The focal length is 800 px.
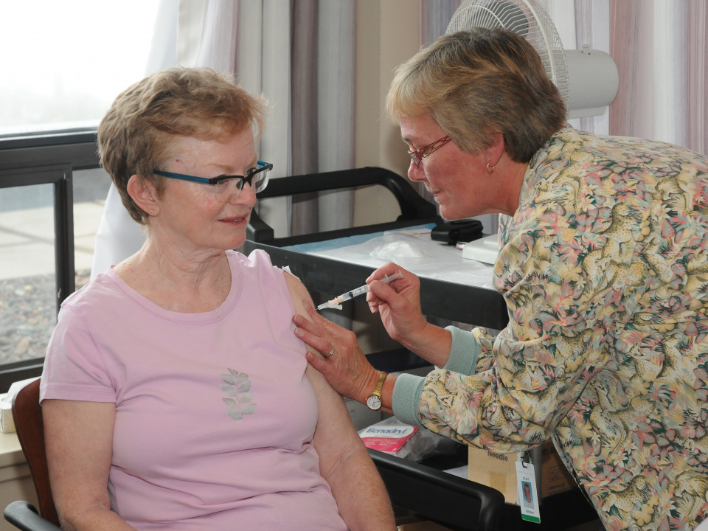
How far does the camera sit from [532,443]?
139cm

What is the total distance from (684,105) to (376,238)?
894 mm

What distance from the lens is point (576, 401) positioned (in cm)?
142

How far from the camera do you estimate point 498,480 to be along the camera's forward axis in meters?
1.89

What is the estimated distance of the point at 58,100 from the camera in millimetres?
2490

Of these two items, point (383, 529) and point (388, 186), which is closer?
point (383, 529)

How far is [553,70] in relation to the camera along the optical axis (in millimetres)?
1729

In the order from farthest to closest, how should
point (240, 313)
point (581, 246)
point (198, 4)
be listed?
point (198, 4)
point (240, 313)
point (581, 246)

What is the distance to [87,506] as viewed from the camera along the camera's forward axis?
1.28 metres

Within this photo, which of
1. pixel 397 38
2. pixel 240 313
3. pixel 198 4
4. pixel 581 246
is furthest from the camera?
pixel 397 38

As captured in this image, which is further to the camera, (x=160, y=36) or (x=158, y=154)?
(x=160, y=36)

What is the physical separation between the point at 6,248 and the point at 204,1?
96 centimetres

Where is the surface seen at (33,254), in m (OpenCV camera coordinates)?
(-1.01, -0.04, 2.51)

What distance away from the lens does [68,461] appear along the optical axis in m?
1.27

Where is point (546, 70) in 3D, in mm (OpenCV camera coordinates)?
(422, -426, 1750)

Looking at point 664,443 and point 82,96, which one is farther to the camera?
point 82,96

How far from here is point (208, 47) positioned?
2.36 meters

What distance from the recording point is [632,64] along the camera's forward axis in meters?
2.16

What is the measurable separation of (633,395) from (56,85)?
1.95 meters

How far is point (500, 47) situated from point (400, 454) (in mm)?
1069

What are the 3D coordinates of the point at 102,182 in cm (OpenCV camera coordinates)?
(-82, -27, 260)

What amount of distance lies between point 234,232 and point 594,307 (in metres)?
0.62

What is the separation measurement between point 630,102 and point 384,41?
95 cm
